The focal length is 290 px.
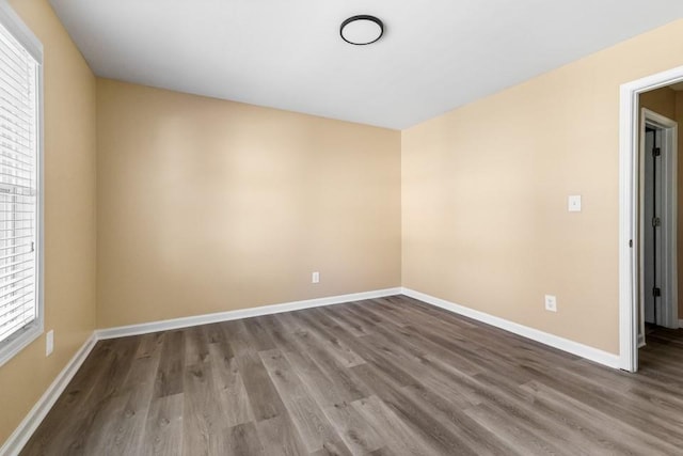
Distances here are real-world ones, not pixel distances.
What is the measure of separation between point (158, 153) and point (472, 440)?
335 centimetres

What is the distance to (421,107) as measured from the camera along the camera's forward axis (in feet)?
11.1

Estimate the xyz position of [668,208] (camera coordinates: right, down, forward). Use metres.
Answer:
(3.19, -0.19, 2.86)

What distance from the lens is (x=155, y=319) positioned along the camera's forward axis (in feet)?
9.48

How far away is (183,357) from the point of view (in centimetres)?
234

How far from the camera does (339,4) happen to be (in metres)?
1.77

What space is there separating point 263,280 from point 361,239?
55.4 inches

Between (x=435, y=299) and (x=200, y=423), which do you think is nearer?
(x=200, y=423)

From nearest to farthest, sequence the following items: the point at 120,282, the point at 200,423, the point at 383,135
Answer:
the point at 200,423 → the point at 120,282 → the point at 383,135

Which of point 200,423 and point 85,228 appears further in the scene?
point 85,228

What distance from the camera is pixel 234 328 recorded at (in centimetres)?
297

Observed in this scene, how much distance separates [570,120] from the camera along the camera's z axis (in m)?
2.40

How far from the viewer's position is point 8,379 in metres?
1.31

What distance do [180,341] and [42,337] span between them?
1125 mm

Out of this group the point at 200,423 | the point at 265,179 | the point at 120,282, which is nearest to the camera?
the point at 200,423

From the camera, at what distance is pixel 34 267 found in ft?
5.13

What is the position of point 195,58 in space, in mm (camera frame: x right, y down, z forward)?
(-1173, -1367, 2363)

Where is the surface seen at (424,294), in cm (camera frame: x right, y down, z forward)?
(110, 88, 391)

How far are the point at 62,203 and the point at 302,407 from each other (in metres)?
2.02

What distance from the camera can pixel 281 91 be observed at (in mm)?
2973

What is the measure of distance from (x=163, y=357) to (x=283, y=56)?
8.45ft

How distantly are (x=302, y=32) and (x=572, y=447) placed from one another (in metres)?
2.83

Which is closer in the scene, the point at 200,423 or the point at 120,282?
the point at 200,423
